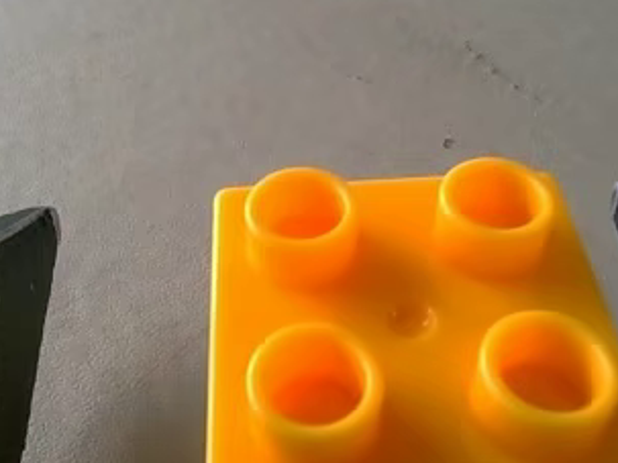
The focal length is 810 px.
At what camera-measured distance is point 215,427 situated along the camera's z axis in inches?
2.67

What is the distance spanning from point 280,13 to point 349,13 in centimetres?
1.4

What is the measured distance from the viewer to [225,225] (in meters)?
0.081

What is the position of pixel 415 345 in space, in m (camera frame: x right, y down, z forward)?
(0.009, 0.010, 0.073)

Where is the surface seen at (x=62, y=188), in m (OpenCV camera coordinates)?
(-0.042, -0.007, 0.134)

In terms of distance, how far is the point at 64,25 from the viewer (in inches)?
6.53

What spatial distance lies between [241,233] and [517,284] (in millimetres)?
27

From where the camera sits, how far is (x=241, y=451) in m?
0.066

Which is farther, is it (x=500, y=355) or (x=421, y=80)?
(x=421, y=80)

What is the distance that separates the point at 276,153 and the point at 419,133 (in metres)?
0.025

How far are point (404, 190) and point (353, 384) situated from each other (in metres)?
0.025

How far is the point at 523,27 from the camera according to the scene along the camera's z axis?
0.159 m

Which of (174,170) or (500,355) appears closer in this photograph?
(500,355)

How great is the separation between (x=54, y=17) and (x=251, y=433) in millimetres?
129

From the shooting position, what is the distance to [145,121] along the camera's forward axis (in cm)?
14.4

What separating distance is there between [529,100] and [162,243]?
2.73 inches

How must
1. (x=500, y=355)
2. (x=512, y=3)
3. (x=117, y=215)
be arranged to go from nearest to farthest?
(x=500, y=355) < (x=117, y=215) < (x=512, y=3)

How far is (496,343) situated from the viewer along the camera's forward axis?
67 mm

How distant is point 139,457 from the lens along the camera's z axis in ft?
0.332

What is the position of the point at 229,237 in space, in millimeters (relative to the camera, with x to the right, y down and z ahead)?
(-8, 1, 80)

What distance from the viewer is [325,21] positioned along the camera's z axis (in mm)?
163

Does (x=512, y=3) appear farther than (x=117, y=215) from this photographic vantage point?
Yes

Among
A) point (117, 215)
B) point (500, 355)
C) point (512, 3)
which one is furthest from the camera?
point (512, 3)
